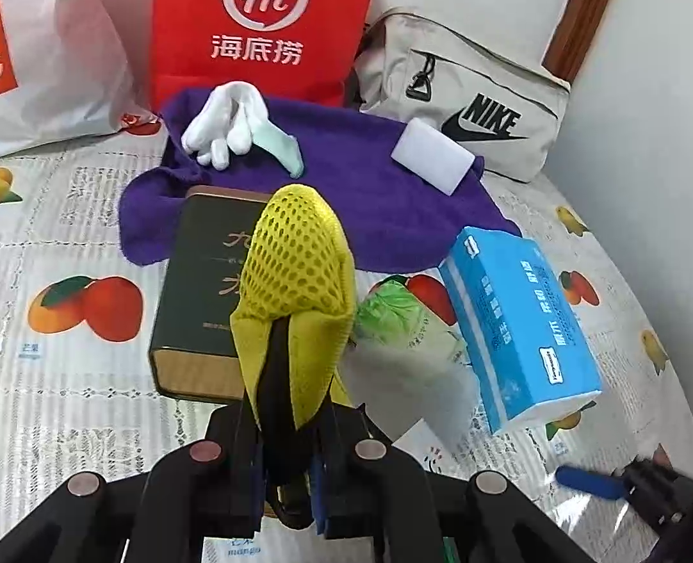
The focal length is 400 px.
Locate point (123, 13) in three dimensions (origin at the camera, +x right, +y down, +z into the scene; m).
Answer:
(-0.257, -0.332, 0.341)

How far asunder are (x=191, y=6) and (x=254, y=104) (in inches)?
5.12

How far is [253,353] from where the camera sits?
0.084 m

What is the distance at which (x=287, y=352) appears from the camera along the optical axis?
8.0 cm

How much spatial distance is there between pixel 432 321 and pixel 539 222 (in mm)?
313

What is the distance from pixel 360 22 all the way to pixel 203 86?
187mm

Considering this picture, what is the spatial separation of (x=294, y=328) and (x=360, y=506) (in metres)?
0.039

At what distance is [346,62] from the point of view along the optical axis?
0.394m

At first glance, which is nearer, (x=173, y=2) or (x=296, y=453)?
(x=296, y=453)

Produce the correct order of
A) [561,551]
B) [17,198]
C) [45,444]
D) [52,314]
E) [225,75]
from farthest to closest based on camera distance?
[225,75]
[17,198]
[52,314]
[45,444]
[561,551]

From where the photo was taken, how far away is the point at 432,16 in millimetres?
412

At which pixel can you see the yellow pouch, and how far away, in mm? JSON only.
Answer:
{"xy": [297, 278], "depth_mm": 79}

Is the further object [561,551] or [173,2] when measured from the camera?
[173,2]

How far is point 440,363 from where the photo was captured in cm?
25.1

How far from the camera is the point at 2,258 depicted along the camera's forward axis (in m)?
0.209

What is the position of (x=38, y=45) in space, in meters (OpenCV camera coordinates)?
(-0.232, -0.189, 0.195)

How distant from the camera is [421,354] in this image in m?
0.252

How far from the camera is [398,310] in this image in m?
0.271
